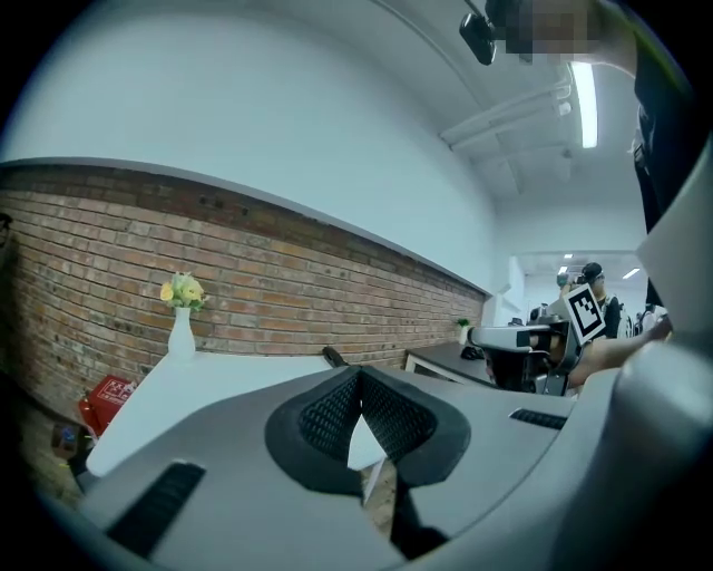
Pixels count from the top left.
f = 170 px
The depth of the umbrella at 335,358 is 0.72 m.
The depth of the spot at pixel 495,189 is 2.05 m.
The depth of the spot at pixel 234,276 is 0.60 m.
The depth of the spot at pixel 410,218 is 0.97 m.
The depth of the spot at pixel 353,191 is 0.74 m.
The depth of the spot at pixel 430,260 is 1.10 m.
